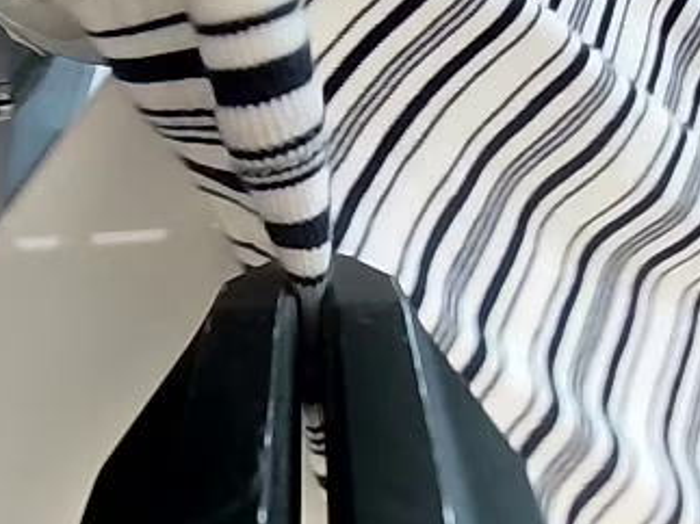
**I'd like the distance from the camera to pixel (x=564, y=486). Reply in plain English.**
The range from the camera to pixel (x=564, y=486) is 0.144 metres.

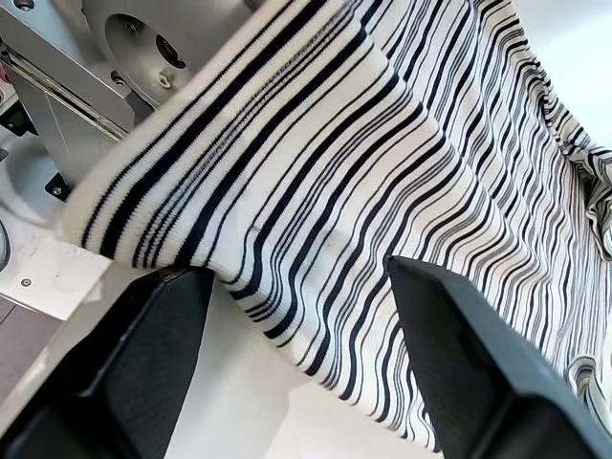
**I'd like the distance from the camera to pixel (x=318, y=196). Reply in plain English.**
The range from the camera to pixel (x=318, y=196) is 0.110 metres.

